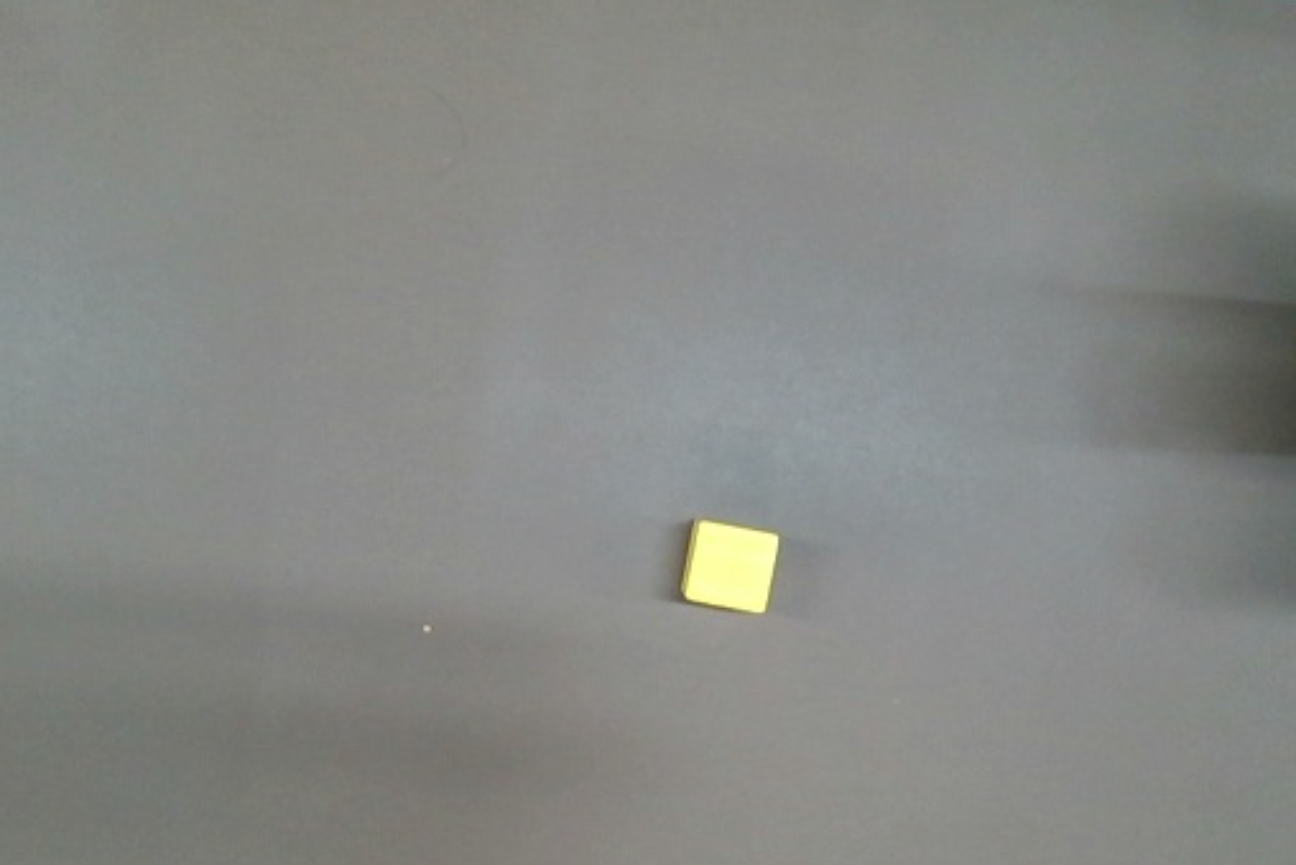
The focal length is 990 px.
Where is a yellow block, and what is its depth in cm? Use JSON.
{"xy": [728, 560], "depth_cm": 60.8}
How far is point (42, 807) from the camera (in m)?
0.646
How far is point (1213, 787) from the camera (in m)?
0.660
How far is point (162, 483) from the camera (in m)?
0.636
